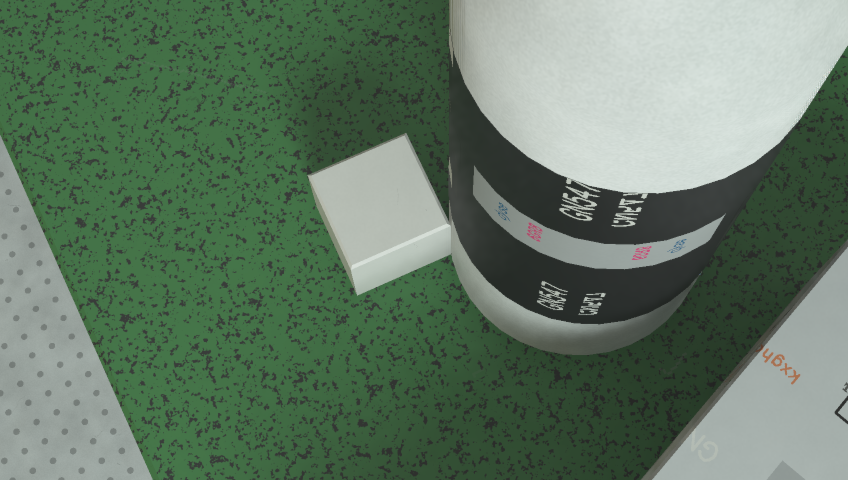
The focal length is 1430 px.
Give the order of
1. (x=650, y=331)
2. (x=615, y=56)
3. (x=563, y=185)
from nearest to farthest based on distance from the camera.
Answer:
1. (x=615, y=56)
2. (x=563, y=185)
3. (x=650, y=331)

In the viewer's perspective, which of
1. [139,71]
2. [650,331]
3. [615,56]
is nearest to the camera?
[615,56]

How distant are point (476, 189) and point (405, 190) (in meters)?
0.078

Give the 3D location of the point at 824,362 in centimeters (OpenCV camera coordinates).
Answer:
(9.7, 3.0, 34.7)

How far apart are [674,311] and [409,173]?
8.9 centimetres

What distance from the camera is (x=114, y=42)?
45.1cm

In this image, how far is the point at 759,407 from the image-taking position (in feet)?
1.130

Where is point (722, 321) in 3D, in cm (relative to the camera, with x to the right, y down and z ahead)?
(8.8, 2.4, 42.2)

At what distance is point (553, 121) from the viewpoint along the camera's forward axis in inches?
10.03

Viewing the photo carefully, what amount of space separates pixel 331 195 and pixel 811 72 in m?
0.186

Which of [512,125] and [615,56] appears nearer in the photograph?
[615,56]

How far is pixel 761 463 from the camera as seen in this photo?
1.117 feet

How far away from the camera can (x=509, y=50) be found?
24.4 cm

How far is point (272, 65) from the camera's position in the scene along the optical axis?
0.447 m

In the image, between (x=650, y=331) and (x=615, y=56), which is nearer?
(x=615, y=56)

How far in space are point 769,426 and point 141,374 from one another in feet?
0.599

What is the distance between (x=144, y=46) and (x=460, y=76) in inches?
7.56

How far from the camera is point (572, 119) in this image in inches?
9.81

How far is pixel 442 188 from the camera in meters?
0.435

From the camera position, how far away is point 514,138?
0.904 ft

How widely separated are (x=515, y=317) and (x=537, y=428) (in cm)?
3.7

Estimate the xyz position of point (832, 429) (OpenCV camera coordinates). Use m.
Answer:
(0.098, 0.045, 0.343)

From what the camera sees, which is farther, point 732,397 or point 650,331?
point 650,331
